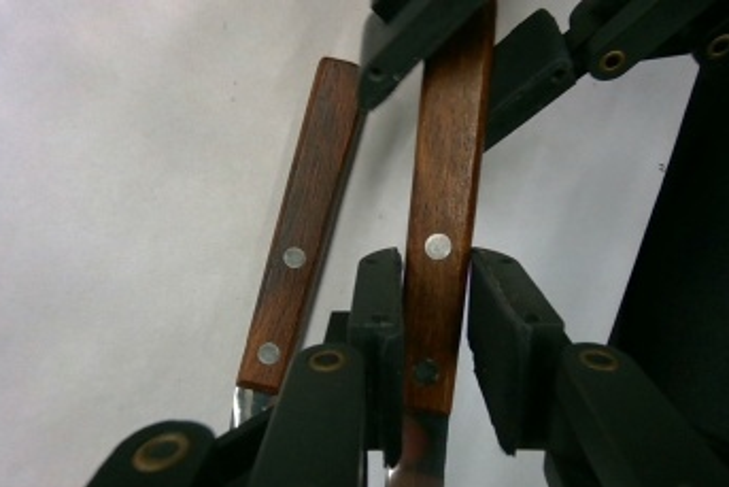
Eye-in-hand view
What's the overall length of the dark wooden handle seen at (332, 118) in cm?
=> 9.7 centimeters.
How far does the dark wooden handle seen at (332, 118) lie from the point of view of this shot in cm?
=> 13.6 centimeters.
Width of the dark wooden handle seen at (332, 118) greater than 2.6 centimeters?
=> No.
